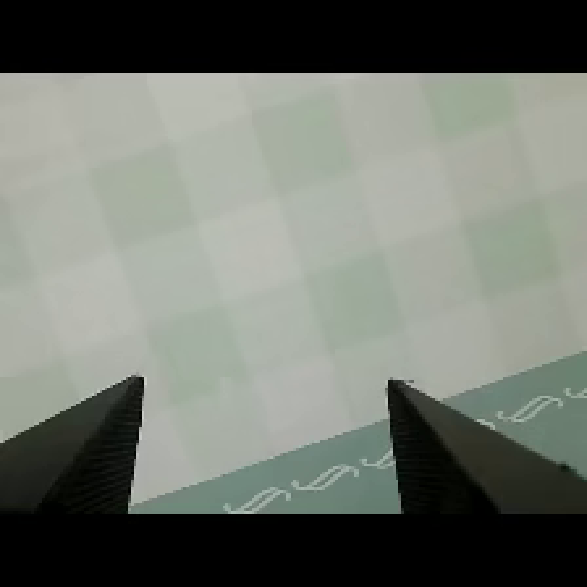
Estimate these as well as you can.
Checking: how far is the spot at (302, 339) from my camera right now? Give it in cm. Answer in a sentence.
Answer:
In this image, the depth of the spot at (302, 339) is roughly 29.5 cm.
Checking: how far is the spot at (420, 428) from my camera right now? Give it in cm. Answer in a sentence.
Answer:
In this image, the depth of the spot at (420, 428) is roughly 10.3 cm.
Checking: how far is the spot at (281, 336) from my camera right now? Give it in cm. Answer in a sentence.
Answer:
In this image, the depth of the spot at (281, 336) is roughly 29.4 cm.
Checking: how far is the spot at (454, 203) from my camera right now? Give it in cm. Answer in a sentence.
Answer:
In this image, the depth of the spot at (454, 203) is roughly 29.2 cm.
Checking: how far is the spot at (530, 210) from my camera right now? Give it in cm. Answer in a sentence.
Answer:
In this image, the depth of the spot at (530, 210) is roughly 29.4 cm.
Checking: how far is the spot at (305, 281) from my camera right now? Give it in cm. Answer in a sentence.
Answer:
In this image, the depth of the spot at (305, 281) is roughly 29.2 cm.
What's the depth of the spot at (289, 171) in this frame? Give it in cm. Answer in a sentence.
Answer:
The distance from the camera to the spot at (289, 171) is 28.7 cm.
